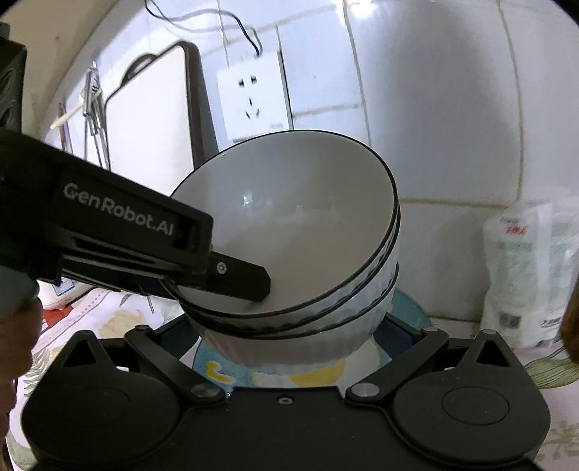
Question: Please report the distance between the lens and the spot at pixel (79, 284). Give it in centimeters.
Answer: 42.9cm

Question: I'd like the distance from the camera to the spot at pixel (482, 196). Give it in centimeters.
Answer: 19.5cm

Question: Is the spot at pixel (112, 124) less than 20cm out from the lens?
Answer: no

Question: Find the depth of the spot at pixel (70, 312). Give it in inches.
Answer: 15.5in

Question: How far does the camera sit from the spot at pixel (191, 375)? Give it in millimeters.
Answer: 62mm

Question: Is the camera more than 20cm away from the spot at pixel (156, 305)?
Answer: yes

